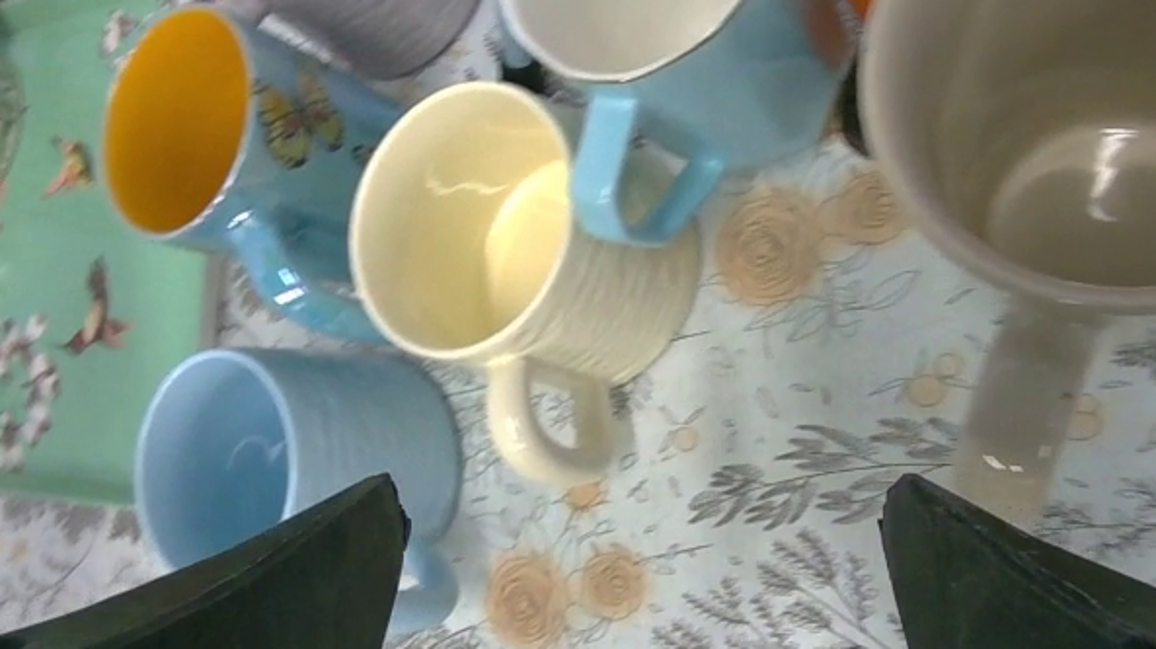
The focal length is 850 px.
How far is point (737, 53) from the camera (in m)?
0.216
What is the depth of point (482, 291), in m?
0.350
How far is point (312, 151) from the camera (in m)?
0.293
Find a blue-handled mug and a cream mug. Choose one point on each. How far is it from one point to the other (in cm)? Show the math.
Blue-handled mug: at (289, 112), depth ≈ 28.4 cm
Cream mug: at (496, 291), depth ≈ 35.6 cm
Difference in the image plane ≈ 7.8 cm
Depth difference = 35.6 - 28.4 = 7.2 cm
Straight-line distance = √(difference in the image plane² + depth difference²) = √(7.8² + 7.2²) = 10.6 cm
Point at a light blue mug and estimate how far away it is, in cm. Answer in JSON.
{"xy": [681, 10], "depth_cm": 25.0}
